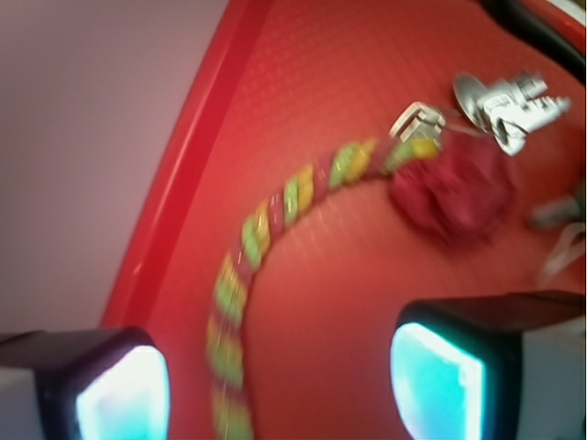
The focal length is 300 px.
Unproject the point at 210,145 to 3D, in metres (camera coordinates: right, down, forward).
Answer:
(-0.038, -0.044, 0.166)

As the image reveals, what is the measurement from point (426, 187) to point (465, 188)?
15 millimetres

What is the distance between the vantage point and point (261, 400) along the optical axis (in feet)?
0.50

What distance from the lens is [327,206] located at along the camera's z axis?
6.25 inches

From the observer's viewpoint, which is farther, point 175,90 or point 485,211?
point 175,90

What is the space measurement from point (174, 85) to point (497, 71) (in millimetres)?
174

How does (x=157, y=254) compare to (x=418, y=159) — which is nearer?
(x=418, y=159)

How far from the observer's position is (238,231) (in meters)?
0.16

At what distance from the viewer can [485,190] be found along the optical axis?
114 millimetres

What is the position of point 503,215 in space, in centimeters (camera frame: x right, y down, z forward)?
(9.4, -0.4, 12.2)

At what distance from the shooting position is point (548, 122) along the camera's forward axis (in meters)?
0.15

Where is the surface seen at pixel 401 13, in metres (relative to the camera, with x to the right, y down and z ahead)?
(0.070, -0.120, 0.163)

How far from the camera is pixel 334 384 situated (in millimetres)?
151

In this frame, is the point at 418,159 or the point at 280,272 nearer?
the point at 418,159

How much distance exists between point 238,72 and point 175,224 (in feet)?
0.30

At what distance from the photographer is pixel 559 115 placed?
149 mm

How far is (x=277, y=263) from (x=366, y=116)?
9.2cm

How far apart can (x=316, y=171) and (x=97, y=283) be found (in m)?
0.12

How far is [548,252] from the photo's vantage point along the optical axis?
14.5cm

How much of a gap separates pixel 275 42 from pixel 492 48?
0.12 meters

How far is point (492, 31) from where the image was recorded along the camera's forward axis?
15.7 cm
